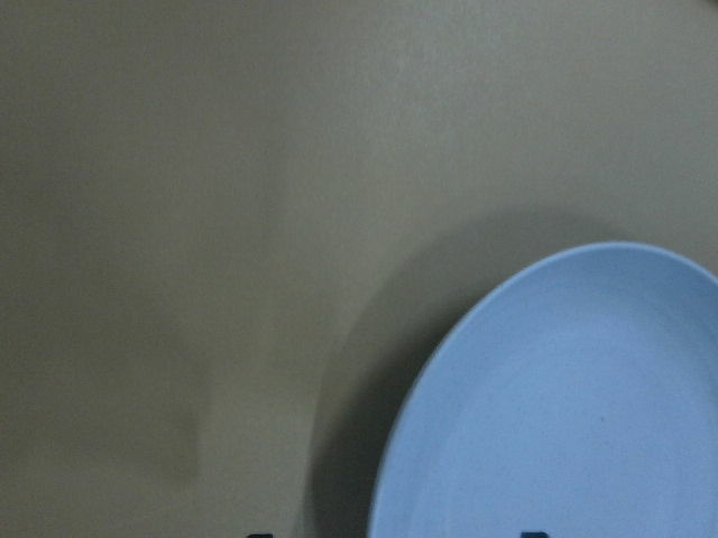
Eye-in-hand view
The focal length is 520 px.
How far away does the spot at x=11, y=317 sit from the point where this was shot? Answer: 160 mm
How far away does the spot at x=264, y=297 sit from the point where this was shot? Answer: 188 mm
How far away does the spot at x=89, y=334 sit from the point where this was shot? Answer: 167 mm
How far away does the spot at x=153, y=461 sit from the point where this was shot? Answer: 173 mm
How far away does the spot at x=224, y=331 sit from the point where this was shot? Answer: 182 mm
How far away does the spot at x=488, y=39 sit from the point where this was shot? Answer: 226 mm
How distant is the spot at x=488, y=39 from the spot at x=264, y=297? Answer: 147 mm
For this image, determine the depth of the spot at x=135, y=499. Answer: 170 mm
